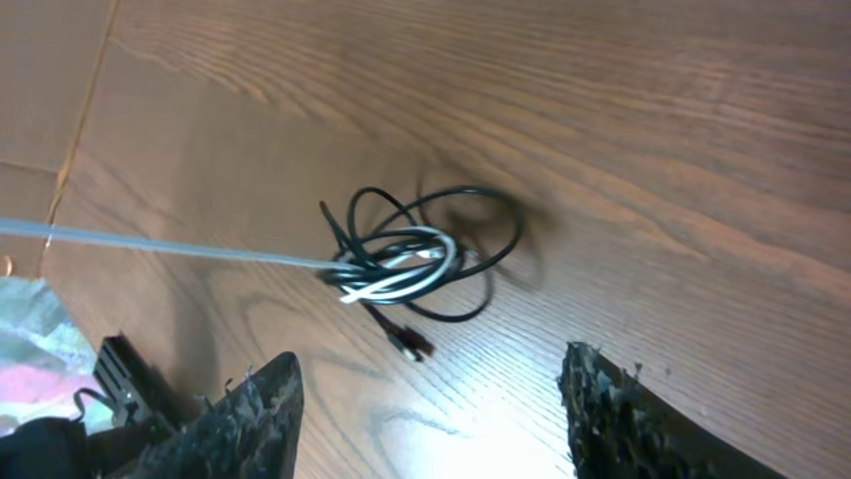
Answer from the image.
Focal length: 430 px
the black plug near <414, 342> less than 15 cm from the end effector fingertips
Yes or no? No.
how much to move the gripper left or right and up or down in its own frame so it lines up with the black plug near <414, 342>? Left: 0.7 cm; down: 15.4 cm.
